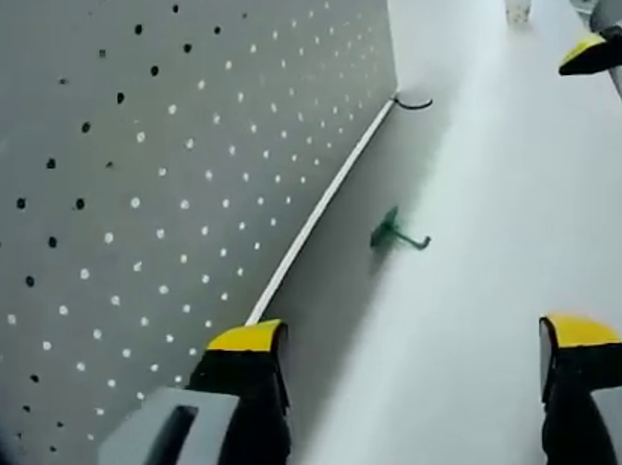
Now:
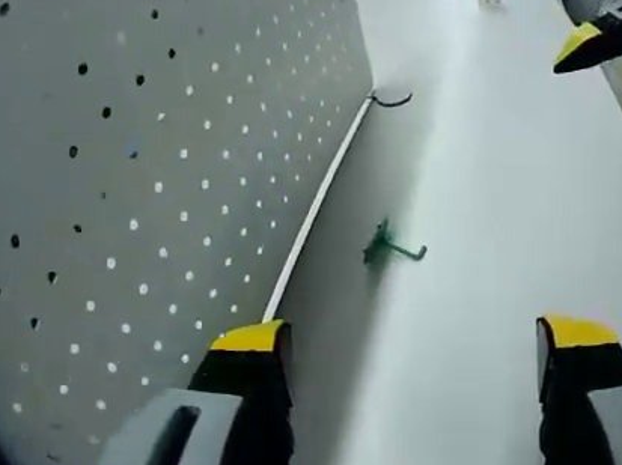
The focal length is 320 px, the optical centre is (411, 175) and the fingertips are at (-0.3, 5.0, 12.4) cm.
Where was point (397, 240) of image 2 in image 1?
[403, 228]
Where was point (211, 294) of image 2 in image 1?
[204, 279]
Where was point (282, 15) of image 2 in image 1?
[317, 11]
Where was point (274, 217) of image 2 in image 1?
[275, 216]
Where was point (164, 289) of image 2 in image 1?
[158, 269]
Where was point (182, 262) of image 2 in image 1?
[179, 246]
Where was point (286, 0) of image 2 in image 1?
out of view
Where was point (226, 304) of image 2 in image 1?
[217, 292]
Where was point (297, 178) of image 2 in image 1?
[303, 180]
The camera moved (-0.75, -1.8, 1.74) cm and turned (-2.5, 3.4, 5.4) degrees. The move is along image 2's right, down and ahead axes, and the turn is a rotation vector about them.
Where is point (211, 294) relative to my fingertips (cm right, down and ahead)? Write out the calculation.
In image 1: (204, 279)
Lens distortion: too large to triangulate
Depth by eye ≈ 16.9 cm
Right of the camera ≈ -13.1 cm
Down from the camera ≈ 7.8 cm
From the fingertips = (right, down, depth) - fingertips = (-13.1, 7.8, 16.9) - (-0.3, 5.0, 12.4) = (-12.8, 2.8, 4.5) cm
Would closing now pinch that exact spot? no
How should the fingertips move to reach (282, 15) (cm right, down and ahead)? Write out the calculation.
In image 1: (317, 11)
Lens distortion: too large to triangulate
Depth by eye ≈ 22.0 cm
Right of the camera ≈ -10.4 cm
Down from the camera ≈ -12.9 cm
From the fingertips = (right, down, depth) - fingertips = (-10.4, -12.9, 22.0) - (-0.3, 5.0, 12.4) = (-10.1, -17.9, 9.6) cm
Would closing now pinch that exact spot? no
